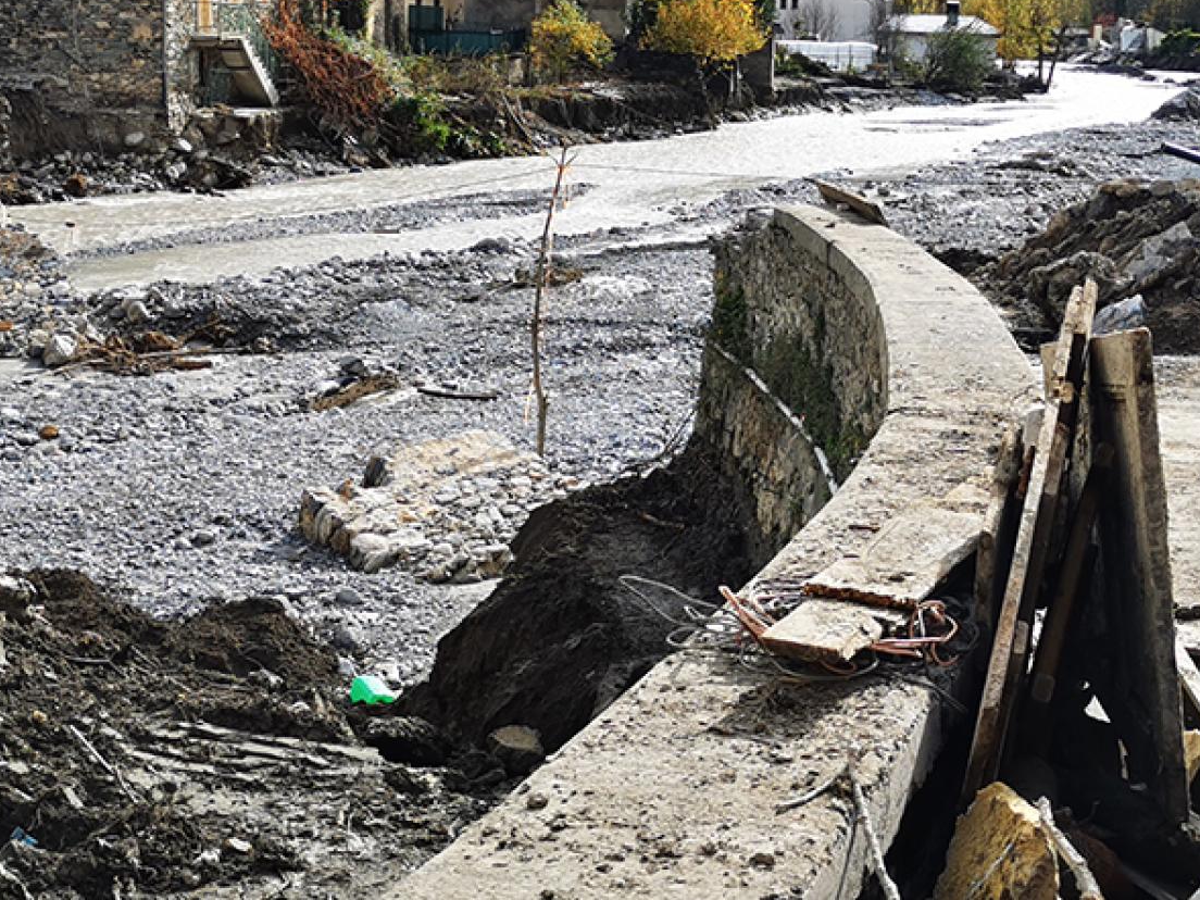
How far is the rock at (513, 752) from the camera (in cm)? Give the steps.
Edge pixels: (489, 749), (544, 749)
Actual span: about 23.0 cm
Span in pixels = 544 - 489 = 55 px
Focal length: about 1800 px
Depth = focal length * actual span / span in pixels = 1800 * 23.0 / 55 = 752.7 cm
